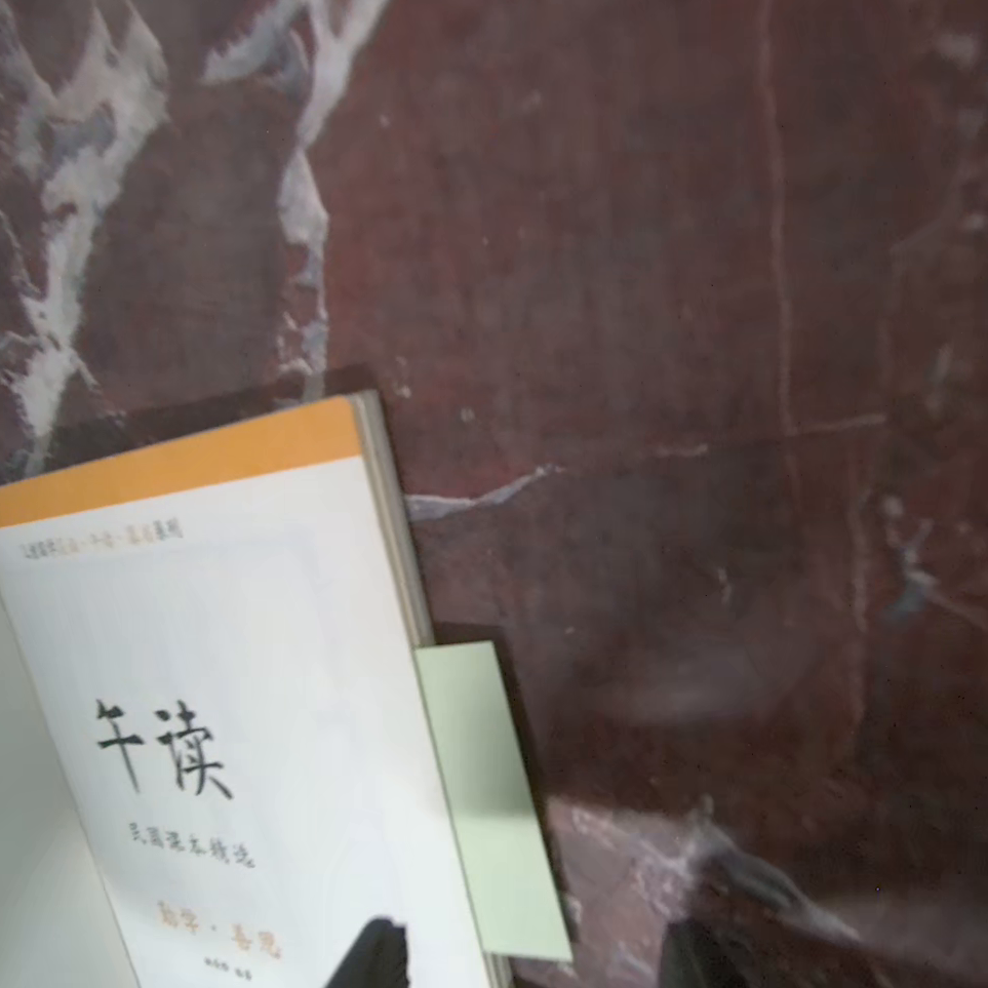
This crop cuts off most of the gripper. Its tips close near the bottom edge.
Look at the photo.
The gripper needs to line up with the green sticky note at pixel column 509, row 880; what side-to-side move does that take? 4 millimeters to the left
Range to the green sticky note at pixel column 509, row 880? roughly 115 millimeters
